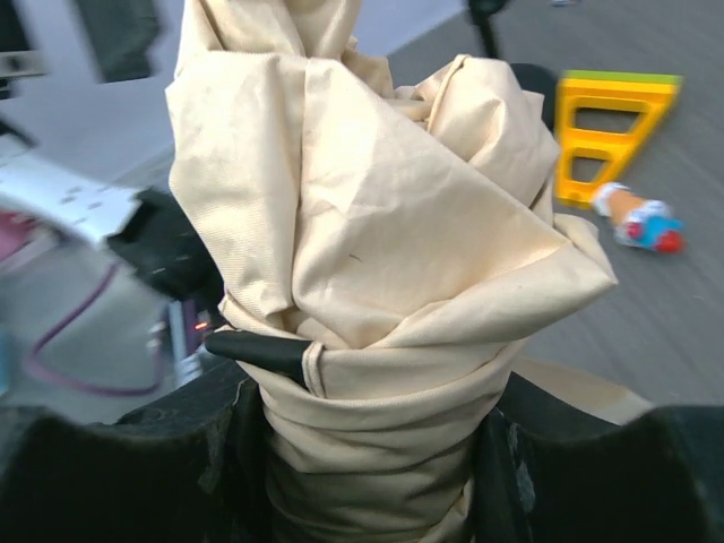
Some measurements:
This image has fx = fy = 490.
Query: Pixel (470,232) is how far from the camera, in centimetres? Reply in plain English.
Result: Looking through the camera, pixel (470,232) is about 7.2 cm away.
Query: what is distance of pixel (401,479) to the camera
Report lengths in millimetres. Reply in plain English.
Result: The estimated depth of pixel (401,479) from the camera is 83 mm.
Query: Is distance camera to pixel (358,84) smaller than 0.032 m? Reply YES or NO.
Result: NO.
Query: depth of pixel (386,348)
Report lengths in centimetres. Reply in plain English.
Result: The camera is separated from pixel (386,348) by 7.1 cm.
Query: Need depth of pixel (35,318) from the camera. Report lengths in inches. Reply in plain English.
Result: Along the camera's viewing axis, pixel (35,318) is 26.0 in out.
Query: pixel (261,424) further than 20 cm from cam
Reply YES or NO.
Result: NO.
